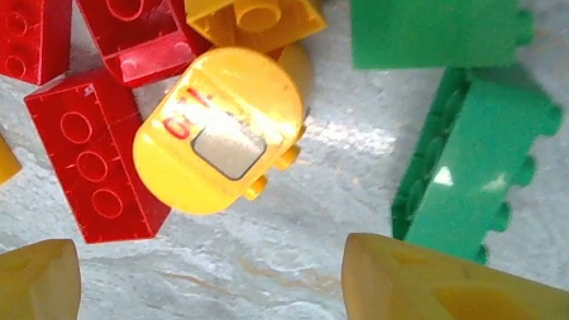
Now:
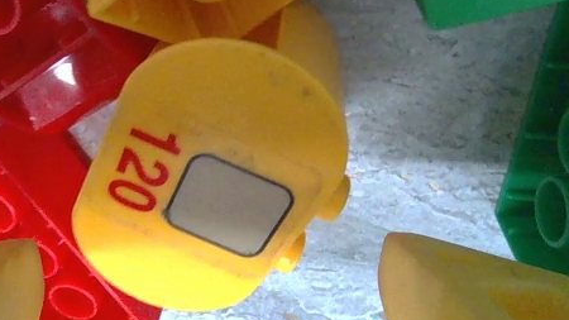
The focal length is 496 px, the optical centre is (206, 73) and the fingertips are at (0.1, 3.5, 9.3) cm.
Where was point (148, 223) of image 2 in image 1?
[180, 147]
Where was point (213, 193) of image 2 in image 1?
[222, 136]
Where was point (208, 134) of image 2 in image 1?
[228, 100]
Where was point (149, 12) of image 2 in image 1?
[215, 28]
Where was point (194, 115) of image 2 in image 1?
[223, 88]
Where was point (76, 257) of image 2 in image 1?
[122, 168]
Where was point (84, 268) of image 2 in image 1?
[124, 177]
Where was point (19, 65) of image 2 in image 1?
[130, 40]
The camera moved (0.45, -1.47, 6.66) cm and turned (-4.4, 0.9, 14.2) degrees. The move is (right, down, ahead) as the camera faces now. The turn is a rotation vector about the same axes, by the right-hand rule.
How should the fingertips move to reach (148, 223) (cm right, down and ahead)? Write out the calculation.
In image 1: (180, 147)
Lens distortion: small
Without the rotation = (180, 147) rotated by (4.4, -0.9, -14.2) degrees = (187, 114)
Shift in y = 114 − 223 = -109 px
Pixels from centre = 114 − 73 = 41 px
Depth = (focal length × move down − pixels from centre × move ahead) ÷ shift = (496 × (-1.47) − 41 × 6.66) ÷ (-109) = (-729.12 − 273.06) ÷ (-109) = -1002.18 ÷ (-109) = 9.2 cm
Right of the camera = (x − centre x) × depth ÷ focal length = (148 − 206) × 9.2 ÷ 496 = -1.1 cm
Down from the camera = (y − centre y) × depth ÷ focal length = (223 − 73) × 9.2 ÷ 496 = 2.8 cm
From the fingertips = (right, down, depth) − fingertips = (-1.1, 2.8, 9.2) − (0.1, 3.5, 9.3) = (-1.2, -0.7, -0.1) cm
Between the fingers? yes
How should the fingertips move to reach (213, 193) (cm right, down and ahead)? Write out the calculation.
In image 1: (222, 136)
Lens distortion: small
Without the rotation = (222, 136) rotated by (4.4, -0.9, -14.2) degrees = (224, 93)
Shift in y = 93 − 193 = -100 px
Pixels from centre = 93 − 73 = 20 px
Depth = (focal length × move down − pixels from centre × move ahead) ÷ shift = (496 × (-1.47) − 20 × 6.66) ÷ (-100) = (-729.12 − 133.2) ÷ (-100) = -862.32 ÷ (-100) = 8.6 cm
Right of the camera = (x − centre x) × depth ÷ focal length = (213 − 206) × 8.6 ÷ 496 = 0.1 cm
Down from the camera = (y − centre y) × depth ÷ focal length = (193 − 73) × 8.6 ÷ 496 = 2.1 cm
From the fingertips = (right, down, depth) − fingertips = (0.1, 2.1, 8.6) − (0.1, 3.5, 9.3) = (0.0, -1.4, -0.7) cm
Between the fingers? maybe
